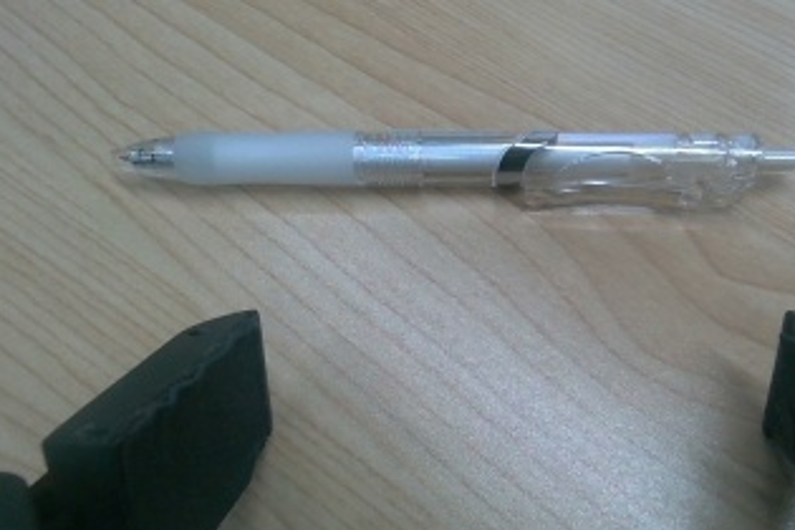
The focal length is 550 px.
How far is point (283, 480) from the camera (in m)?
0.095
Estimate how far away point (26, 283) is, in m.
0.113
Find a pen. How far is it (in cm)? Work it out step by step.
Position in the image: (680, 170)
Edge pixels: (129, 170), (793, 170)
Size in pixels = 793 - 129 = 664 px
Actual size: about 14.4 cm
Distance from the camera = focal length * actual size / size in pixels = 550 * 14.4 / 664 = 11.9 cm
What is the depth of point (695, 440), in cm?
9.8
